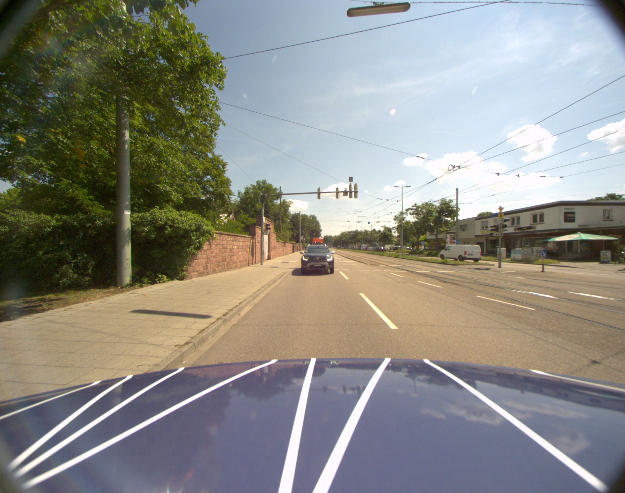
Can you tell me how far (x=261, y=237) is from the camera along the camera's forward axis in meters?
18.3

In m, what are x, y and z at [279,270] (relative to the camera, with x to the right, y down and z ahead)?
(-2.29, 1.42, 14.61)

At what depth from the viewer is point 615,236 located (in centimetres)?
2329

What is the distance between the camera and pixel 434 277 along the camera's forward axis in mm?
12013

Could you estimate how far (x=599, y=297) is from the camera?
24.4ft

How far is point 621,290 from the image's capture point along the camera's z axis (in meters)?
8.60

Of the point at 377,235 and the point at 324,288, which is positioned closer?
the point at 324,288

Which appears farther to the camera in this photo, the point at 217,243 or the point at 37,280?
the point at 217,243

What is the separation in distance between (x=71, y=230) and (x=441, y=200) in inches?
1865

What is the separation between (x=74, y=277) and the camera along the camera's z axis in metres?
6.75

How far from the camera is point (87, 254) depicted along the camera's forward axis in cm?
785

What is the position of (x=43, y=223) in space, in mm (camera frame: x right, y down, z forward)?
(-9607, -913, 7788)

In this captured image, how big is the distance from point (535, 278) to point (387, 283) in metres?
8.97

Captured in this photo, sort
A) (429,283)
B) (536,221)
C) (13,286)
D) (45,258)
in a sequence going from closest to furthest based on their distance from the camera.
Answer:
(13,286) → (45,258) → (429,283) → (536,221)

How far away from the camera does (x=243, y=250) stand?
46.7ft

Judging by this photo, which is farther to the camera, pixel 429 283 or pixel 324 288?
pixel 429 283

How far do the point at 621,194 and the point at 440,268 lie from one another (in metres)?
47.5

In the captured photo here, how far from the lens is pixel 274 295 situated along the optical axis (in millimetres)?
7377

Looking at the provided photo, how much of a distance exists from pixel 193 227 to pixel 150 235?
4.25ft

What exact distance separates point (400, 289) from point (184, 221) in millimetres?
8231

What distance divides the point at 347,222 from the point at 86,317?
109ft

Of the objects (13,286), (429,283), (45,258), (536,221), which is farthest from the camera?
(536,221)

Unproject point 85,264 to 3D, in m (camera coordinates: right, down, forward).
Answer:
(-7.13, 0.48, 6.86)
